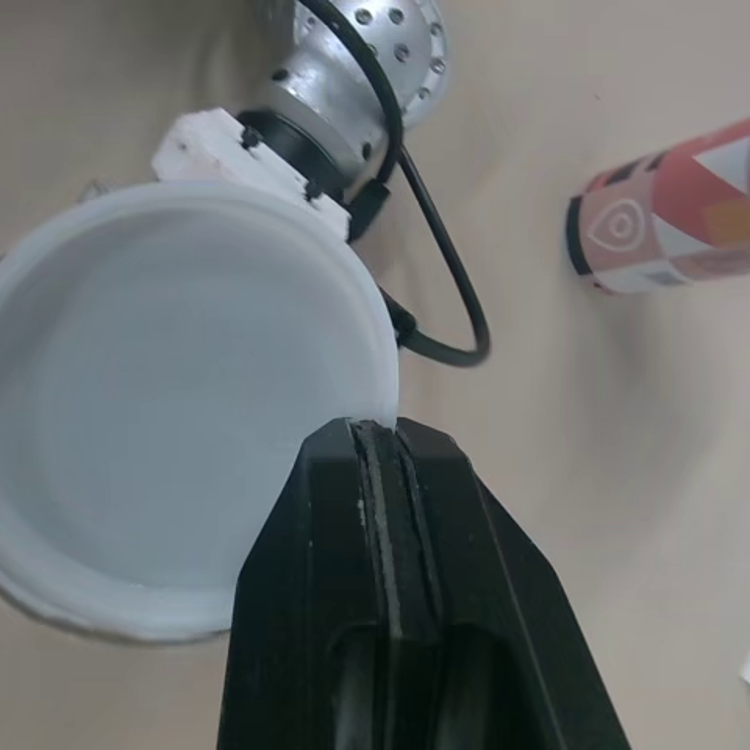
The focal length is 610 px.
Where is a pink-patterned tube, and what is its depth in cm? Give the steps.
Position in the image: (722, 203)
Edges: (687, 141), (711, 277)
Apparent size = sqrt((711 - 687)**2 + (277 - 141)**2) = 138 px
Physical size ~ 6.2 cm
Distance from the camera = focal length * physical size / apparent size = 610 * 6.2 / 138 = 27.4 cm
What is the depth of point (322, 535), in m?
0.065
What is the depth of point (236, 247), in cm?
9.7
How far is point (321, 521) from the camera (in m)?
0.066
